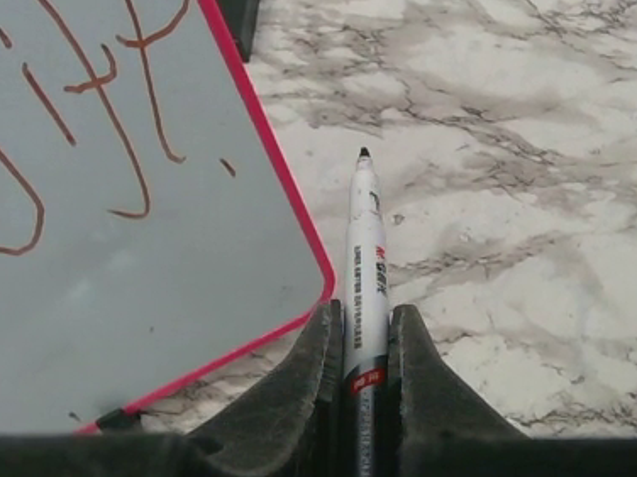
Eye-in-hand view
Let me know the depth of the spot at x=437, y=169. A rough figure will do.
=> About 41 cm.
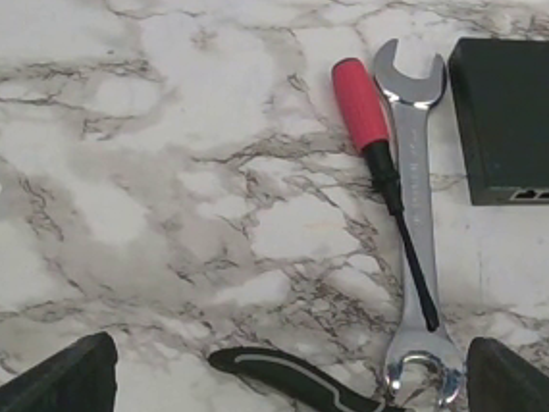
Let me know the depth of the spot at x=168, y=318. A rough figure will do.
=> About 38 cm.
